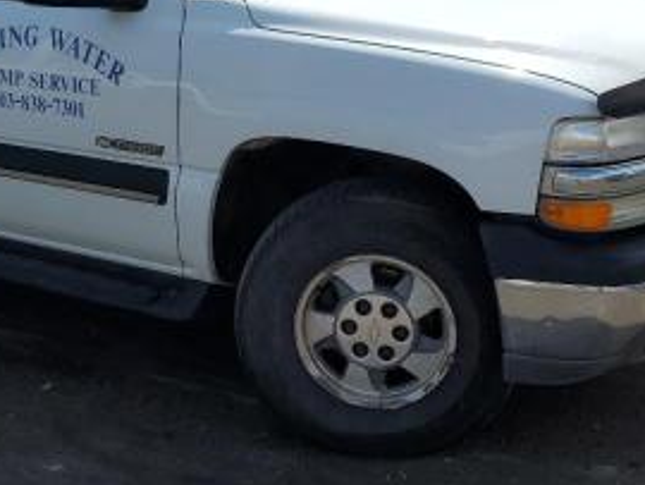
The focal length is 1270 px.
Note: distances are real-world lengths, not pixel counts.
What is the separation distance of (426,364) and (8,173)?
1.67m

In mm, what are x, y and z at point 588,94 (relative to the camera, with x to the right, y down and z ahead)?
(699, -390, 3335)

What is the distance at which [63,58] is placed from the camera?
418cm

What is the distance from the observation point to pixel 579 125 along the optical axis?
3350mm

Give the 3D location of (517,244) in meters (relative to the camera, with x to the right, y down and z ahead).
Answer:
(0.53, 0.00, 3.46)

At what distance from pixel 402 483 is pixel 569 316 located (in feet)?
2.45

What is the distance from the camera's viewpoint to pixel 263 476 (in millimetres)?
3872

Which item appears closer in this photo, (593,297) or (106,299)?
(593,297)

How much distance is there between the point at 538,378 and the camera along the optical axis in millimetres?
3567

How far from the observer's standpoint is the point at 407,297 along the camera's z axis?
12.4 feet

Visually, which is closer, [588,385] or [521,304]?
[521,304]

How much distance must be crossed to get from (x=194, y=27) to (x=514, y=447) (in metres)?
1.64

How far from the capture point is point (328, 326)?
3888mm

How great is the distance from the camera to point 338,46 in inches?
143

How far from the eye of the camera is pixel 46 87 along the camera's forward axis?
4235 millimetres

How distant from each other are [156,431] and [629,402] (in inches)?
62.1

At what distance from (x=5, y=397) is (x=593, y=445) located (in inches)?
79.9

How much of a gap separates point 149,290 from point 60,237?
0.43 m

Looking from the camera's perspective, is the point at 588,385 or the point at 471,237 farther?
the point at 588,385

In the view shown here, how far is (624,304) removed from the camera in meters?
3.43

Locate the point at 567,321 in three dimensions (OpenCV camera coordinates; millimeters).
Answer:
(655, 208, 3447)
